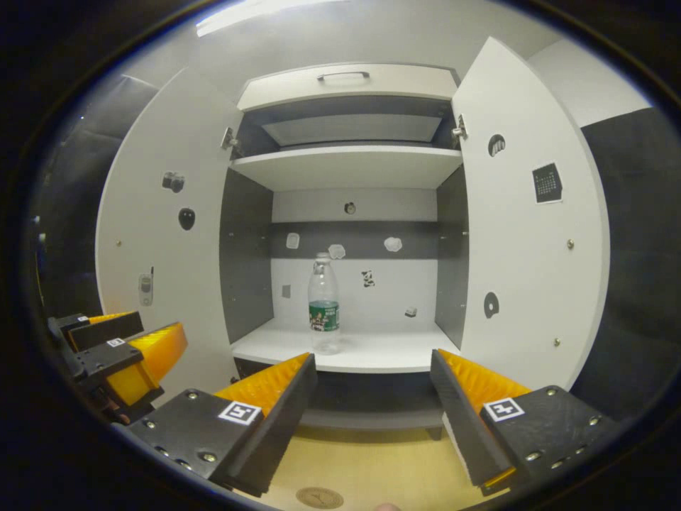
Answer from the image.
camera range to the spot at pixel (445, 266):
53.1 centimeters
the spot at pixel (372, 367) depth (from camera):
36.0 centimeters
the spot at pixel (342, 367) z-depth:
36.8 centimeters
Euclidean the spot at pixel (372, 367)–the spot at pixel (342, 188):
54.3 centimeters
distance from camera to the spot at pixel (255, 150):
50.9 centimeters
